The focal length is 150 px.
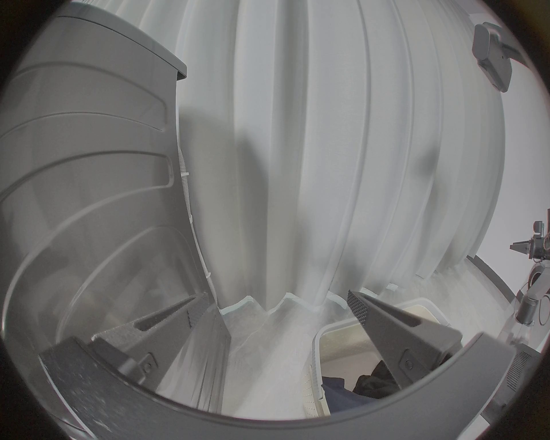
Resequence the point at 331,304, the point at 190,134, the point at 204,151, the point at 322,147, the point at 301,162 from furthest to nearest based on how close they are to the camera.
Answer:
the point at 331,304 → the point at 301,162 → the point at 322,147 → the point at 204,151 → the point at 190,134

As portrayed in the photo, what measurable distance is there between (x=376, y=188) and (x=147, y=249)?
594mm

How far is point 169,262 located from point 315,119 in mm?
491

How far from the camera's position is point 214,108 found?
0.318 metres

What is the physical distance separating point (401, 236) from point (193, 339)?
0.788 m

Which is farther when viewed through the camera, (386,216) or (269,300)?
(269,300)

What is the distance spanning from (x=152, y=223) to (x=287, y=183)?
33.7cm

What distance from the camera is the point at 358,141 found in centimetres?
32.9

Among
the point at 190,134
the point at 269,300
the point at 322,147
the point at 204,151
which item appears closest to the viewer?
the point at 190,134

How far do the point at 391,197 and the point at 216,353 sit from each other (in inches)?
28.64

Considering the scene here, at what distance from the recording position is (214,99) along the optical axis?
1.001ft

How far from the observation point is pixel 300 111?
36.0 cm

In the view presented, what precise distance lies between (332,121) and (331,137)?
49 mm

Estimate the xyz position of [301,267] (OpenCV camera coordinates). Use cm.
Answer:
(11.3, 19.8, 60.7)

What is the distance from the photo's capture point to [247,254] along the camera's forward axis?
54.8 centimetres

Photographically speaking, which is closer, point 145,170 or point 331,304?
point 145,170

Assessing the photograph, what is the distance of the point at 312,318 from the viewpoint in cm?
60.0

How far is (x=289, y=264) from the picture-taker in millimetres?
595

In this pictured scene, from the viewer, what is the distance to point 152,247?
161mm

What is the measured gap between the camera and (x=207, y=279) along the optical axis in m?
0.347

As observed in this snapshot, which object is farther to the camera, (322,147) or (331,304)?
(331,304)

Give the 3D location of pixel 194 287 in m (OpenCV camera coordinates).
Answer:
(-0.165, 0.139, 0.270)

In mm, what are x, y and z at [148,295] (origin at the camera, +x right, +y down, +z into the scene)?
(-159, 95, 140)
